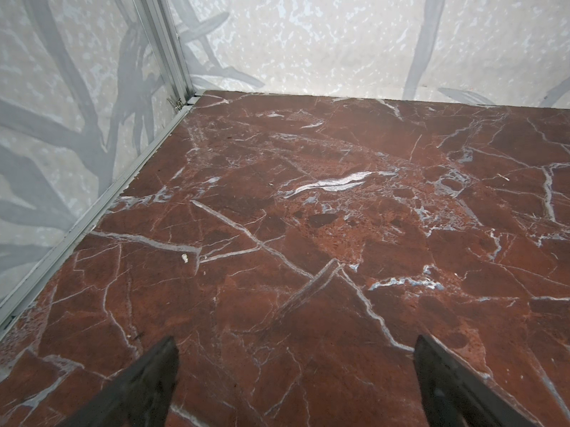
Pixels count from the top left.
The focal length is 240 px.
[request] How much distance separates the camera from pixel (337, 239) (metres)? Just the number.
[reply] 0.205
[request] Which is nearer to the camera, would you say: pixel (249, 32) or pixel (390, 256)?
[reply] pixel (390, 256)
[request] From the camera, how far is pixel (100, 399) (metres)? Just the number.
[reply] 0.067
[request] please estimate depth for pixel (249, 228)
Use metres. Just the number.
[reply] 0.218
